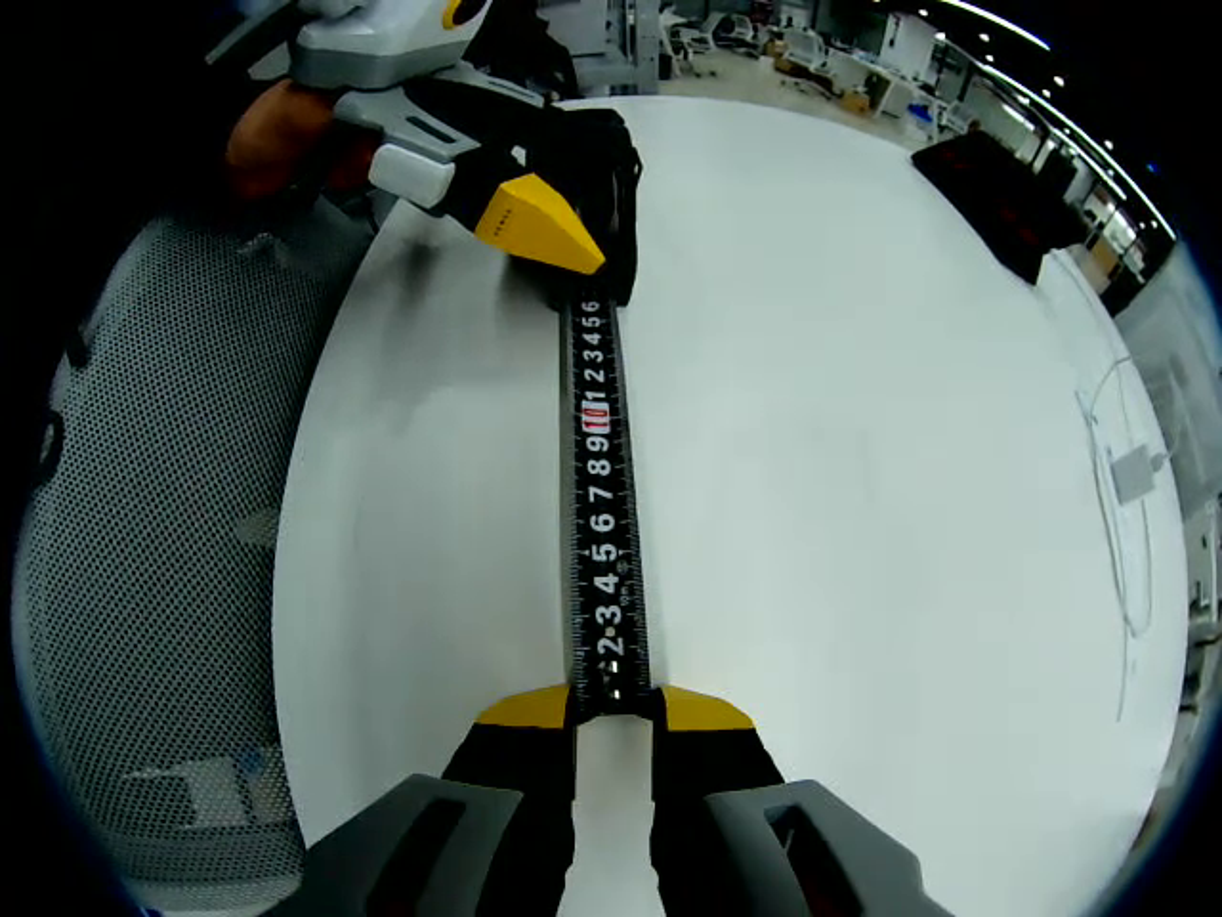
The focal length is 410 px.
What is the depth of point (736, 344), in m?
0.168
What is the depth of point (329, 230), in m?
0.197
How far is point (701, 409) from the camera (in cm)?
15.7
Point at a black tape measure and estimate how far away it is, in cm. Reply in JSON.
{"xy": [608, 635], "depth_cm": 11.2}
